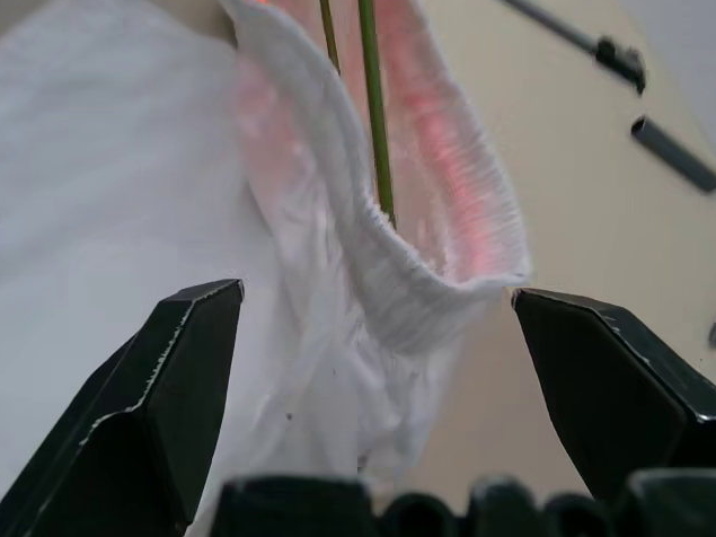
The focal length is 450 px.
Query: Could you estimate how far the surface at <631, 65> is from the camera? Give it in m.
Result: 0.569 m
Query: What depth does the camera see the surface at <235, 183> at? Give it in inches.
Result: 9.6 in
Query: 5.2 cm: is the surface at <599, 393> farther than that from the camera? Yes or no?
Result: yes
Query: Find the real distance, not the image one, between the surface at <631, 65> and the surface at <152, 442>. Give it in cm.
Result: 69.4 cm
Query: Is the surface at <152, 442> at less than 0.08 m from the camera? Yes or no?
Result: yes
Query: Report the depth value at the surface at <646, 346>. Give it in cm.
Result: 6.6 cm
